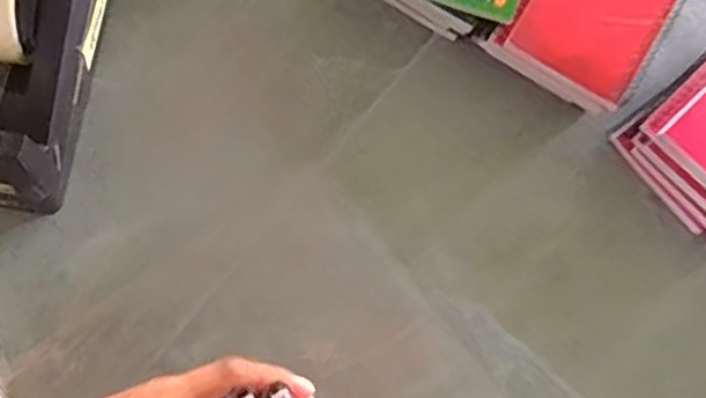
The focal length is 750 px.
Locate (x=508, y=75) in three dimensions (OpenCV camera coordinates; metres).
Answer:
(0.100, -0.085, 0.565)

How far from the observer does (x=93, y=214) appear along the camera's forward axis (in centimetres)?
46.4

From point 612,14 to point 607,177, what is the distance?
108mm

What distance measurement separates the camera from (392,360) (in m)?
0.491

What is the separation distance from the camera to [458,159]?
21.31 inches

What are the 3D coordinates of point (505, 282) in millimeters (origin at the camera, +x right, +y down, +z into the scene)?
(91, 54, 518)

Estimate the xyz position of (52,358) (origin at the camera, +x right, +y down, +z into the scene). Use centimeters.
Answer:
(-18.6, 9.9, 43.6)

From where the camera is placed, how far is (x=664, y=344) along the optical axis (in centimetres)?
53.0

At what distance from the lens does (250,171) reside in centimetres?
50.1

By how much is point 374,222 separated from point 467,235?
0.197 ft

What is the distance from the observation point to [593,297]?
1.734ft

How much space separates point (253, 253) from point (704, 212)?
0.289 meters

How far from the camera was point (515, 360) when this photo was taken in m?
0.505

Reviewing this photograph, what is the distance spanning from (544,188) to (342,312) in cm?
16.3

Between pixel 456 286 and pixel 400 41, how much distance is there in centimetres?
17.6

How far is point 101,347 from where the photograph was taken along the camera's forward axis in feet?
1.464

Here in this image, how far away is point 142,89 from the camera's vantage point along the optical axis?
0.500m
